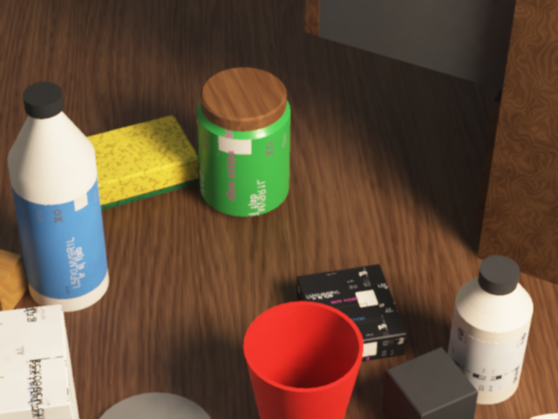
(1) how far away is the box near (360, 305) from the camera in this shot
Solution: approximately 1117 millimeters
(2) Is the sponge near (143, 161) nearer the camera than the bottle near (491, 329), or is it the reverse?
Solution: the bottle
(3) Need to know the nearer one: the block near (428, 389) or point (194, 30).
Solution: the block near (428, 389)
